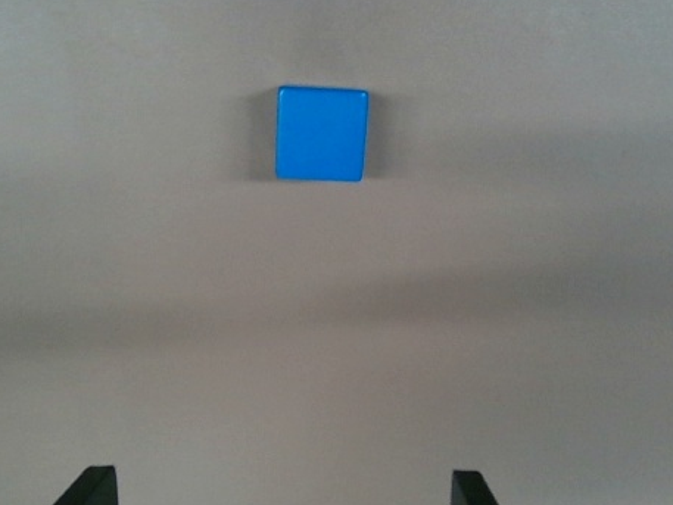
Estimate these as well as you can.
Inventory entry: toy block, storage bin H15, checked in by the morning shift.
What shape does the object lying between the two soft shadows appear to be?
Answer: A square, like a cube
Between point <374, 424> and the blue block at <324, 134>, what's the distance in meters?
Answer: 0.23 m.
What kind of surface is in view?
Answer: A plain, greyish-beige flat surface
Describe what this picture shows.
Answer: A single blue block sits on a plain greyish surface, with the dark tips of two gripper fingers showing at the bottom edge.
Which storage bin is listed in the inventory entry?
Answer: H15
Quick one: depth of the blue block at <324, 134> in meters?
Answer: 0.32 m.
